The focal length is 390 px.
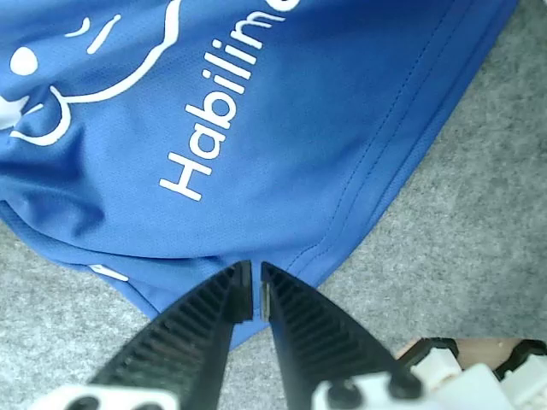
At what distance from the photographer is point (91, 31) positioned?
139mm

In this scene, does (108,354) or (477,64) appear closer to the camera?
(477,64)

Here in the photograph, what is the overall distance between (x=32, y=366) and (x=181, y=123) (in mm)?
164

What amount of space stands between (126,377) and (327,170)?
116mm

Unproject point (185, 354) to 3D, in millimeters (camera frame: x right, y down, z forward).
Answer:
(-19, 33, 87)

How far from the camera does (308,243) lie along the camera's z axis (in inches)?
7.05

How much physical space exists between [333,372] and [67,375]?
0.195 meters

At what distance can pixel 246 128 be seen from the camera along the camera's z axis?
0.162 meters

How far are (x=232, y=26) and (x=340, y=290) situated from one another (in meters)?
0.132

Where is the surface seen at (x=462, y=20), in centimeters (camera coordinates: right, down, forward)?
(7.1, -6.9, 14.4)

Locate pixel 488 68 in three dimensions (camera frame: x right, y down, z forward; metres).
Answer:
(0.087, -0.055, 0.156)

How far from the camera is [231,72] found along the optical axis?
15.3 centimetres

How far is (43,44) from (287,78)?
9.1 centimetres

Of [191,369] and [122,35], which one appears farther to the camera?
[122,35]

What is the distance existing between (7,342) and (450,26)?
259 millimetres

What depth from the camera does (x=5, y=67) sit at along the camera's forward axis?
142 mm

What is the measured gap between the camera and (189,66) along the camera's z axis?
151mm

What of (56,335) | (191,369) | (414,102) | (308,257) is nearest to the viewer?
(191,369)

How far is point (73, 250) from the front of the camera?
0.170 meters

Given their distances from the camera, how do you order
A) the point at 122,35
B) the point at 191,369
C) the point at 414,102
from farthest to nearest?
the point at 414,102 > the point at 122,35 > the point at 191,369

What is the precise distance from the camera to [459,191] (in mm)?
176

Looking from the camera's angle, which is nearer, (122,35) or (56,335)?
(122,35)

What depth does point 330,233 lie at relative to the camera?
17.7 centimetres
